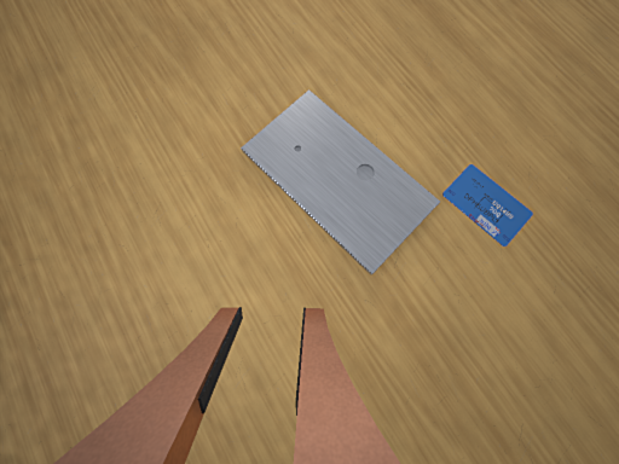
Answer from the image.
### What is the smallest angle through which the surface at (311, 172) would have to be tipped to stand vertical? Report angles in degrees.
90°

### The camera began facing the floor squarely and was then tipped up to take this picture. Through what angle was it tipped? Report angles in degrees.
13°

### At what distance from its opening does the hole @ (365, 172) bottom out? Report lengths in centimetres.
0.4 centimeters

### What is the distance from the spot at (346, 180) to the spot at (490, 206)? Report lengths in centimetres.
16.2 centimeters

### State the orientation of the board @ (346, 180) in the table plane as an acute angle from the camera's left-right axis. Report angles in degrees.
45°

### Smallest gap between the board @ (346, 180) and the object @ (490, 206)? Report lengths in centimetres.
1.2 centimeters

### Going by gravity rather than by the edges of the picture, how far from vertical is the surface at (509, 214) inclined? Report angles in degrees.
90°

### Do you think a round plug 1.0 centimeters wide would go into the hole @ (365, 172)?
Yes

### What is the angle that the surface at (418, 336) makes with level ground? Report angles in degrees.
0°

